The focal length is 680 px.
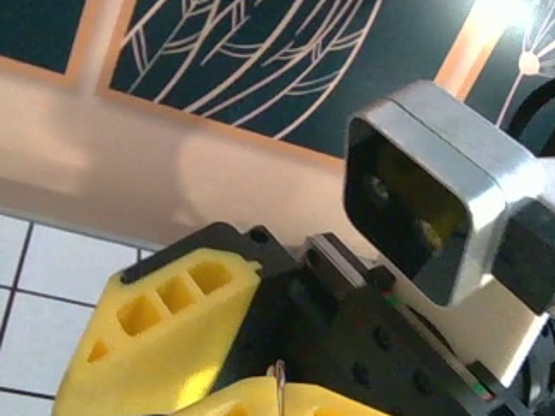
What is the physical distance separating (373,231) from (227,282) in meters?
0.045

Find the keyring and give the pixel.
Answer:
(280,379)

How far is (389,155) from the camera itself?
15.6 centimetres

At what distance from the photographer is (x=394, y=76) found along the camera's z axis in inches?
27.04

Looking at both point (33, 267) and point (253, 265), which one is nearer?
point (253, 265)

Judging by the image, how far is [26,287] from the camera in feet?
1.781

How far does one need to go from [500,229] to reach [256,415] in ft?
0.283

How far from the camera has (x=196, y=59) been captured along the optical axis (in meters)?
0.646

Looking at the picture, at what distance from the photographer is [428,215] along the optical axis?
154mm

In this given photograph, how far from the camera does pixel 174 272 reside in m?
0.191

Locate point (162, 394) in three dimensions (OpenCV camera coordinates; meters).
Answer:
(-0.033, 0.052, 0.194)

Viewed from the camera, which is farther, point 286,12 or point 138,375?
point 286,12

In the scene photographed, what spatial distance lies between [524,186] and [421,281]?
0.121 feet

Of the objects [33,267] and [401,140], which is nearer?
[401,140]

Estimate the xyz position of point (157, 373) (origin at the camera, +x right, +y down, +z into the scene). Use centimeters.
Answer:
(-3.3, 4.5, 18.7)

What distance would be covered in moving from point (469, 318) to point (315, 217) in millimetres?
581

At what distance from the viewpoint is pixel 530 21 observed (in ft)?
2.220

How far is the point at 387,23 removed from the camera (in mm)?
655
